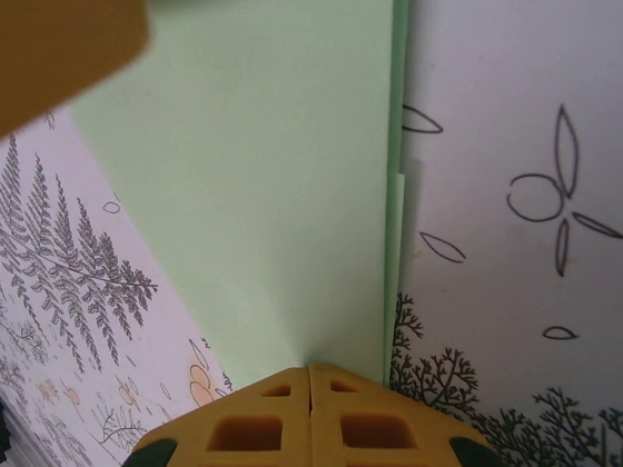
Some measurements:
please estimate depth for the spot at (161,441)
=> I'd estimate 6.3 cm.
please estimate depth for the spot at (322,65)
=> I'd estimate 6.7 cm.
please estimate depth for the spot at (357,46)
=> I'd estimate 6.3 cm.
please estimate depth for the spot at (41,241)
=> I'd estimate 16.4 cm.
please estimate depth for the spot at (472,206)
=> I'd estimate 6.2 cm.
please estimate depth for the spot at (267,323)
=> I'd estimate 9.6 cm.
